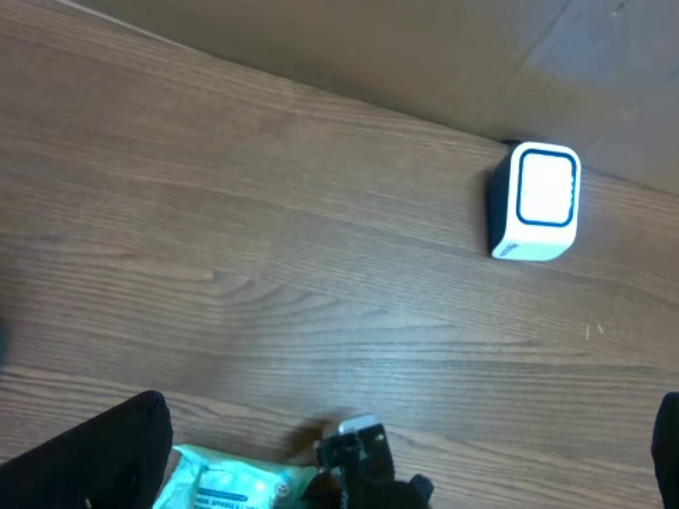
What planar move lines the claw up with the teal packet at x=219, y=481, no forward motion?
164 mm left, 283 mm down
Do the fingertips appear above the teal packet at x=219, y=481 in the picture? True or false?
true
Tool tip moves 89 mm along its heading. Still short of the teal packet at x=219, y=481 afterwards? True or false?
true
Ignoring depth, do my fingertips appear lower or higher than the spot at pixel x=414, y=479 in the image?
higher
